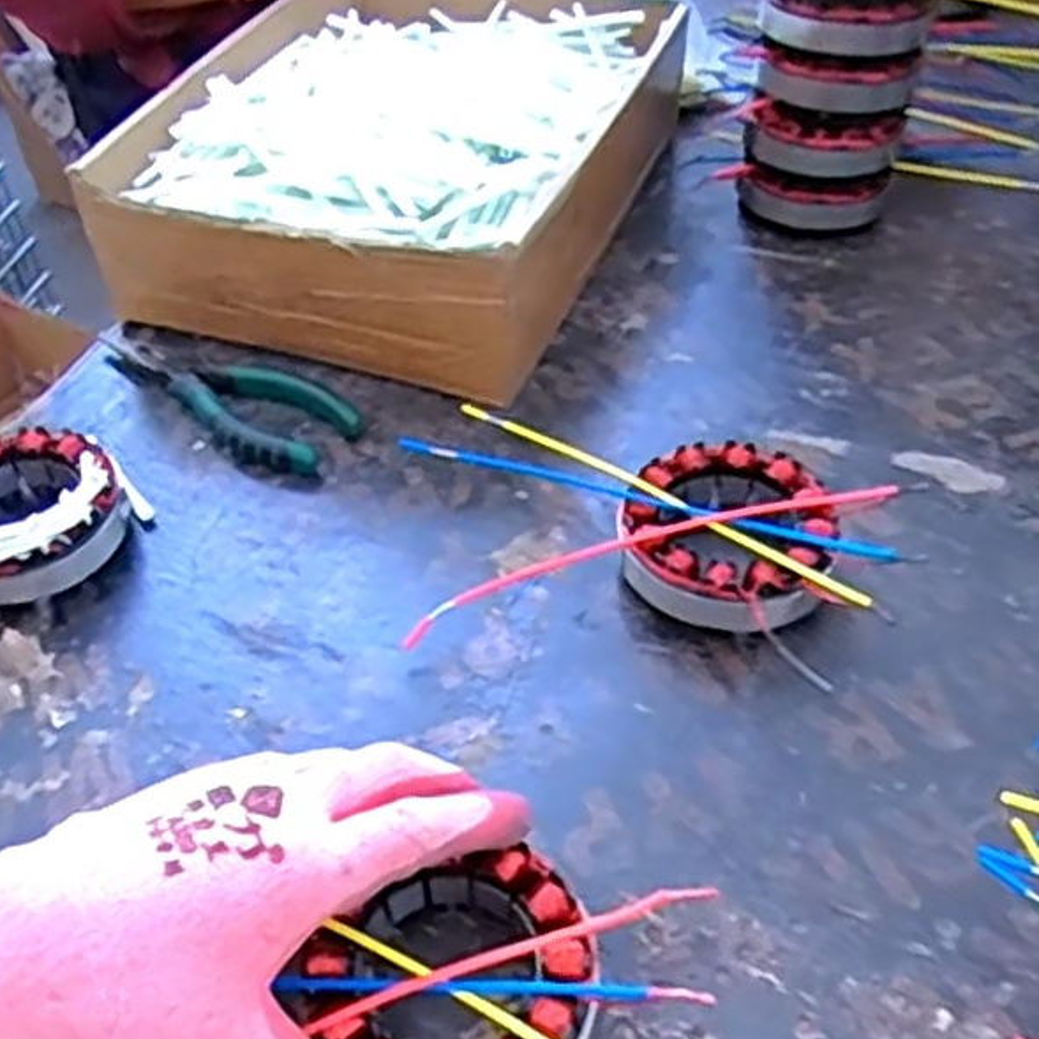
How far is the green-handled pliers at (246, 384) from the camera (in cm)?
58.0
